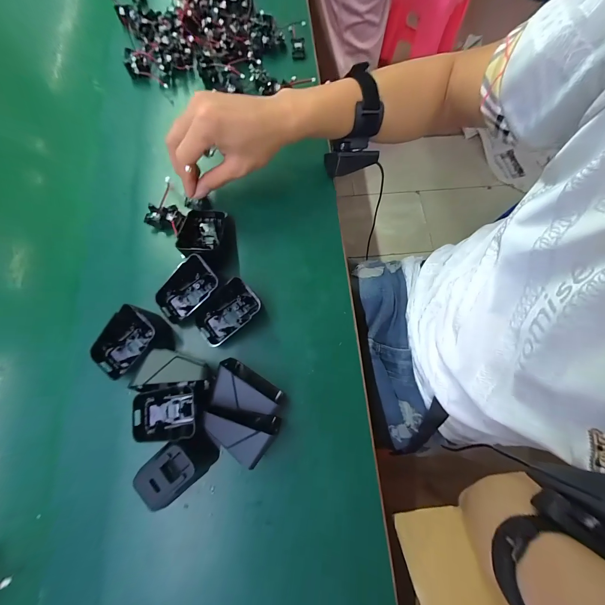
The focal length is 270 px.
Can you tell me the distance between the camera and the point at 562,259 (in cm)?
21.5

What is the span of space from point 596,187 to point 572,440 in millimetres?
211

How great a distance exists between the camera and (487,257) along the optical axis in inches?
11.58

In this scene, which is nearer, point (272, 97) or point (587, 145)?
point (587, 145)

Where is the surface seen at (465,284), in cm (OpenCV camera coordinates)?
(19.8, -2.2, 32.8)

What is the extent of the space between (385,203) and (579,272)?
1.074 m

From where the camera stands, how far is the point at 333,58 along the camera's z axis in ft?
2.753

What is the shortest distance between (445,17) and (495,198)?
71.5 cm

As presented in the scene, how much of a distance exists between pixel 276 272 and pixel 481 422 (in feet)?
1.008

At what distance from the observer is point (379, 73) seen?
29.8cm

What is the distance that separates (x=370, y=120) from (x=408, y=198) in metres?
1.012

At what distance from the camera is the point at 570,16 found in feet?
0.630

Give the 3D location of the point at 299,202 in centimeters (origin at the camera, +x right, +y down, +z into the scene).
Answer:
(-0.4, -12.9, 34.6)

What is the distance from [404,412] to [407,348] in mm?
99

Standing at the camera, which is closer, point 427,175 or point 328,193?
point 328,193

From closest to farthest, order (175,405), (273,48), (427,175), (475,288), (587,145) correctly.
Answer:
(587,145)
(175,405)
(475,288)
(273,48)
(427,175)

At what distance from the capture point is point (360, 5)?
2.397 feet

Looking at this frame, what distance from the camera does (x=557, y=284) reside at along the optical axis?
8.77 inches

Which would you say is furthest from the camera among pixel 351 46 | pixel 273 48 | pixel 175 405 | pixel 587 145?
pixel 351 46

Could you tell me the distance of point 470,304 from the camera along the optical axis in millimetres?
308

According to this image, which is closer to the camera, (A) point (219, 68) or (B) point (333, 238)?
(B) point (333, 238)

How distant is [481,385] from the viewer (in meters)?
0.306

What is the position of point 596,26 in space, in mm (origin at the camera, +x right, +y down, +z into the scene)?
(193, -181, 177)
